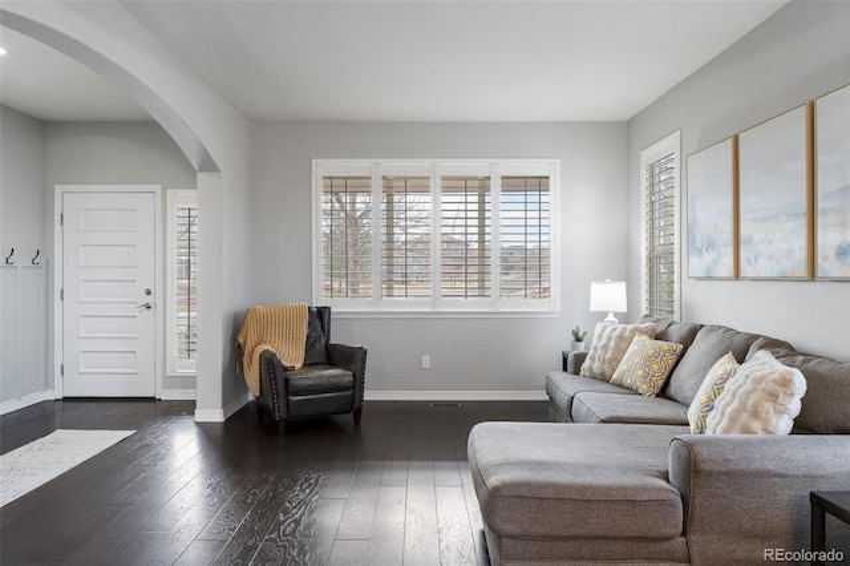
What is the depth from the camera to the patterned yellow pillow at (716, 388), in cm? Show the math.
Edge pixels: (731, 352), (690, 432)
Actual size across the line of sight ≈ 42.1 cm
Size in pixels = √((731 - 690)² + (432 - 352)²) = 90 px
Focal length ≈ 550 px
Depth = focal length · actual size / size in pixels = 550 · 42.1 / 90 = 257.3 cm
